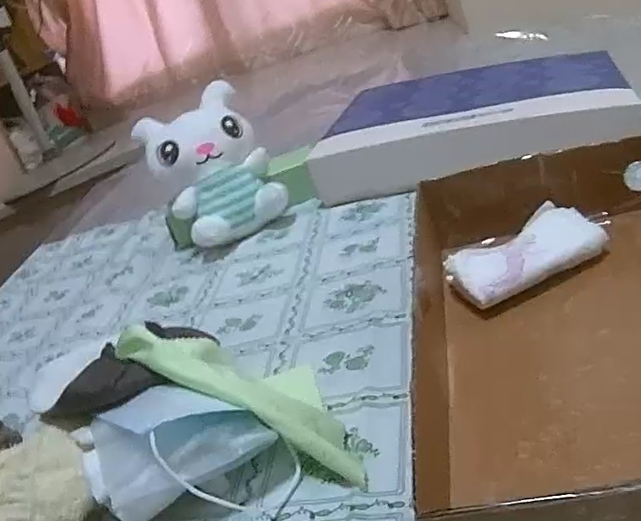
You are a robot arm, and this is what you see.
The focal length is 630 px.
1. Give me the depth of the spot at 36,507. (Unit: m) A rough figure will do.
Approx. 0.33 metres
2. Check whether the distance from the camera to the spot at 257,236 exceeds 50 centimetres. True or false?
True
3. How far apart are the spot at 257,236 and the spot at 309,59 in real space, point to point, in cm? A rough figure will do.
Approx. 135 centimetres
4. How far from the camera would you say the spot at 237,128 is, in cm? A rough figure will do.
Approx. 68 centimetres
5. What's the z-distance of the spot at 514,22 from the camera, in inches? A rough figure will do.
Approx. 53 inches
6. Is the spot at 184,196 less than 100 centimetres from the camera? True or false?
True
